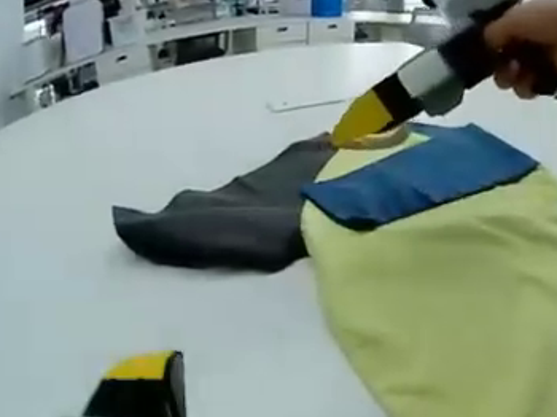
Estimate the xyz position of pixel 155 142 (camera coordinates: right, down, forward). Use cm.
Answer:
(-20.3, -10.3, 51.0)

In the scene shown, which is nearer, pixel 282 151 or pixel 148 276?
pixel 148 276

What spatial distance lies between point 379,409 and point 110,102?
0.882 m

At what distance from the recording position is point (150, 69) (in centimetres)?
210.1

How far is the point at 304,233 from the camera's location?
0.936 feet

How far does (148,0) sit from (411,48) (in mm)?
5891

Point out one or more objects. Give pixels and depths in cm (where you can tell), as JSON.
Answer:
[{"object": "yellow shirt", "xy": [489, 304], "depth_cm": 20.3}, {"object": "dark grey sleeve", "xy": [222, 225], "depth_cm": 28.5}, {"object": "white table", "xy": [11, 271]}, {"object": "thin strip", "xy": [306, 101], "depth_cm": 58.8}]

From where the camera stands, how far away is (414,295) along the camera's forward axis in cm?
22.2

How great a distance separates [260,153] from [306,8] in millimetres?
2691

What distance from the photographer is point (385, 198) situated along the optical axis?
0.320 metres

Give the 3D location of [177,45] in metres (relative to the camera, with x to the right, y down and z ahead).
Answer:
(-1.130, -1.613, 3.057)

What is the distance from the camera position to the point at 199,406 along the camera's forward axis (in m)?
0.179

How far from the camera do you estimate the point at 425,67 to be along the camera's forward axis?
17.9 cm

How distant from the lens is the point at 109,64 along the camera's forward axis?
6.395 feet

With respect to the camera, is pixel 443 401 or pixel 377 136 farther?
pixel 377 136

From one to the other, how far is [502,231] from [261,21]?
252.7cm

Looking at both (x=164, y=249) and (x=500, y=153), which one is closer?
(x=164, y=249)

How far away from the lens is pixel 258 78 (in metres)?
0.756
